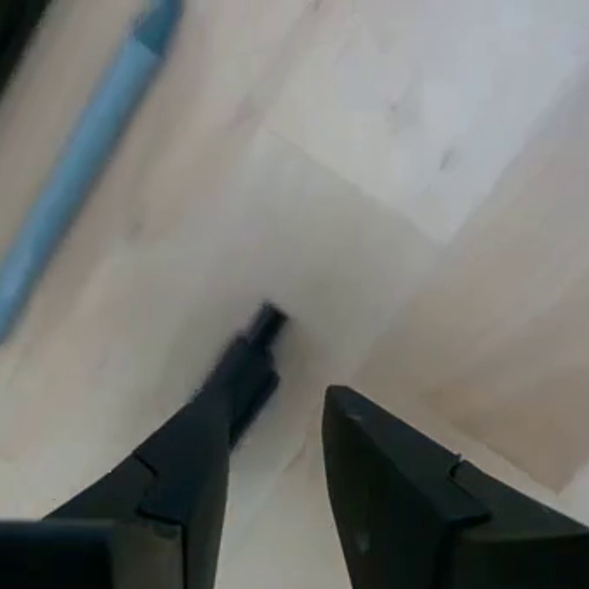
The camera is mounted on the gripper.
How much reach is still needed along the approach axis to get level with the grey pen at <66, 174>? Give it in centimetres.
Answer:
approximately 2.6cm
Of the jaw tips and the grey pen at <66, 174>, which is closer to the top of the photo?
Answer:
the grey pen at <66, 174>
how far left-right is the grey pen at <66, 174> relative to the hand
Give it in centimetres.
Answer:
4.4cm left
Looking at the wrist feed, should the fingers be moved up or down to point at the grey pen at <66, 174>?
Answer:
up
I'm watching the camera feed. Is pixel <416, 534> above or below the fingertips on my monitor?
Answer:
below
